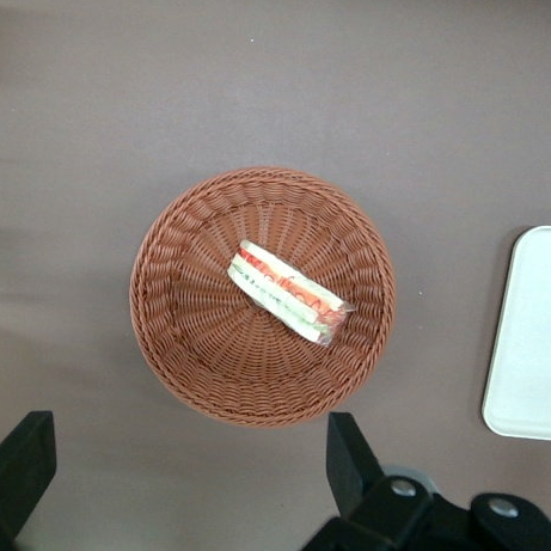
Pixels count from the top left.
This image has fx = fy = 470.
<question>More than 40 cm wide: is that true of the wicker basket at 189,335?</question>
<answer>No.</answer>
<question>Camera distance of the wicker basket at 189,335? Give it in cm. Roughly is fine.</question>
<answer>57 cm.</answer>
